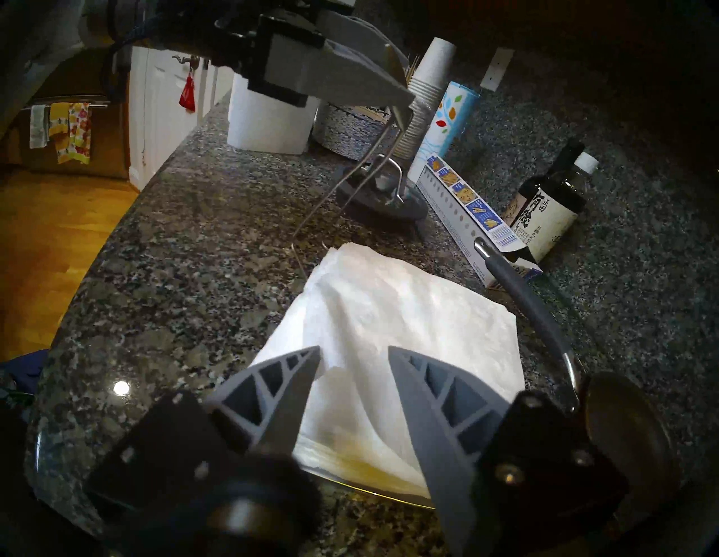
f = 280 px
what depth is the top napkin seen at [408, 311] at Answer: 20 cm
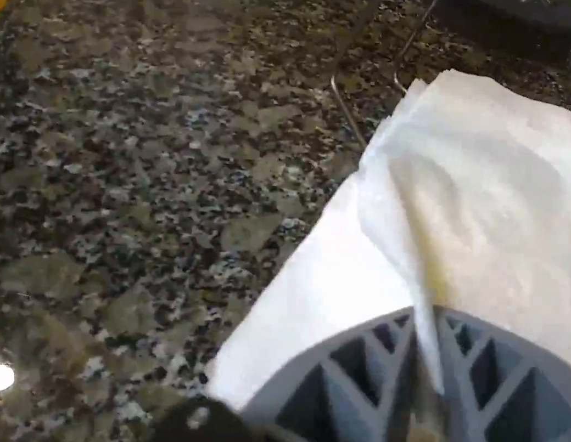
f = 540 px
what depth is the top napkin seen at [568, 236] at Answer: 15 cm
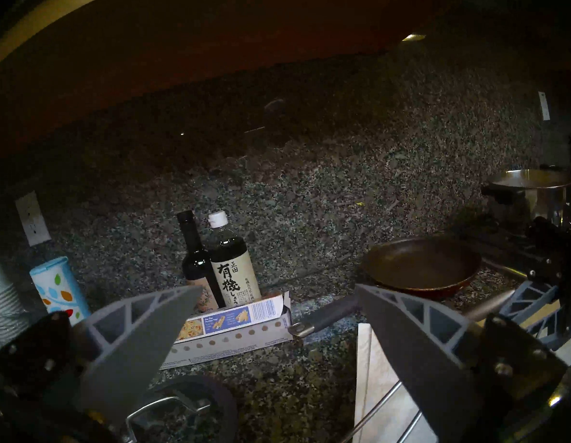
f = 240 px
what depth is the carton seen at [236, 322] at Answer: 32 cm
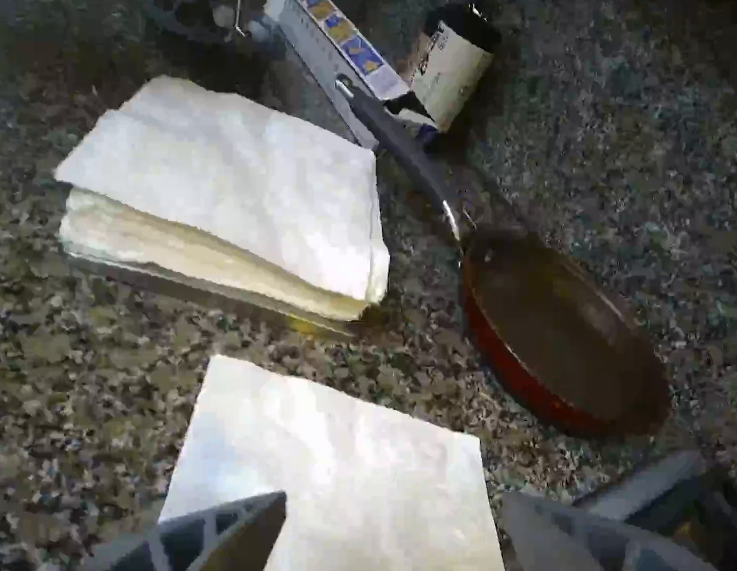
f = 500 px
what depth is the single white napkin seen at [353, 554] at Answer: 20 cm
